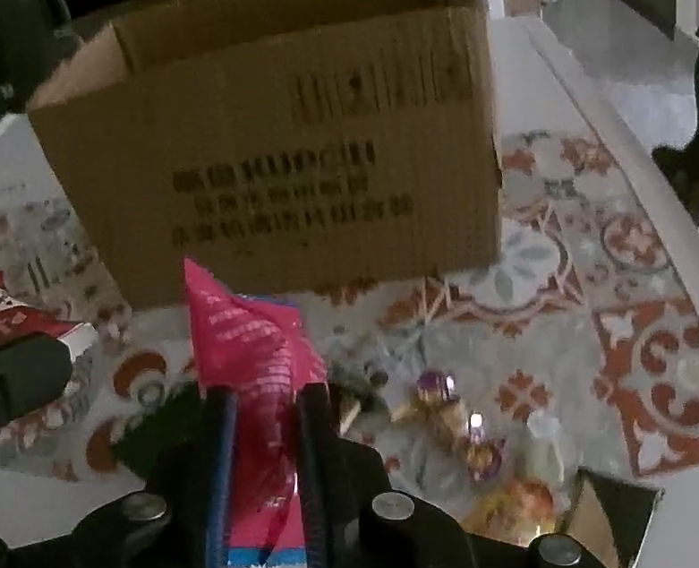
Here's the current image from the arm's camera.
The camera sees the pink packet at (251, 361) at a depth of 0.12 meters.
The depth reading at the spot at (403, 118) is 0.24 meters.
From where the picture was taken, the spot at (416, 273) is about 0.32 meters away.
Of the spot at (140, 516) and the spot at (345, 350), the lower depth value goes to the spot at (140, 516).
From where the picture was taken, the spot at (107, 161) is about 0.26 meters away.
